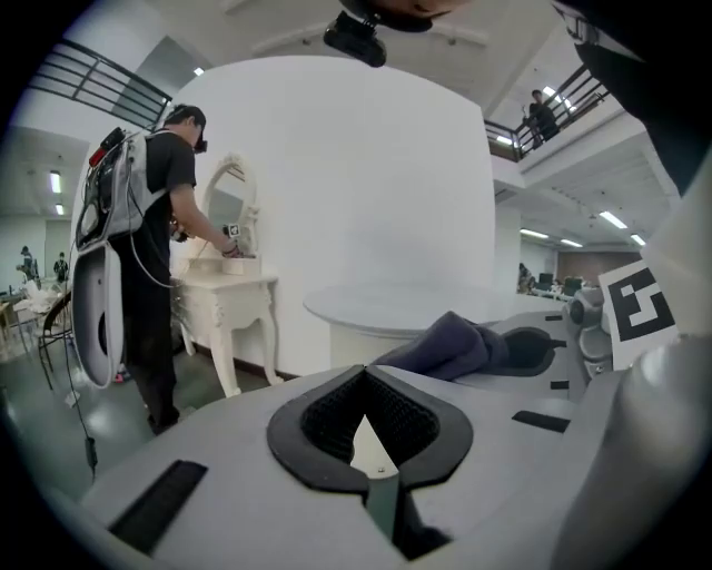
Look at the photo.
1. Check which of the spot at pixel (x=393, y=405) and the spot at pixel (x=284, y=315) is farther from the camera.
The spot at pixel (x=284, y=315)
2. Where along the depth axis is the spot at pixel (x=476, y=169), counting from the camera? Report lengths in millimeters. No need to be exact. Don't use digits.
Seven hundred forty millimetres
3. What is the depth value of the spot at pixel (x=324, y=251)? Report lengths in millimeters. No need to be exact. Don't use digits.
Eight hundred seventy-four millimetres
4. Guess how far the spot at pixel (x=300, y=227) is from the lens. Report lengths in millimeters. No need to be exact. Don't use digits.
Eight hundred sixty-eight millimetres
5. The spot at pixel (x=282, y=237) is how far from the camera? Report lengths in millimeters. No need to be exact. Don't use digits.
Eight hundred eighty-four millimetres
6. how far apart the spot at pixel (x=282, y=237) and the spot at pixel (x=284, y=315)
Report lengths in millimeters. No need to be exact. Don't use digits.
Four hundred fifty-three millimetres
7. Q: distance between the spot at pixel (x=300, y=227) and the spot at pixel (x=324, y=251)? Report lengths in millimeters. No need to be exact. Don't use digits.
One hundred eighty-eight millimetres
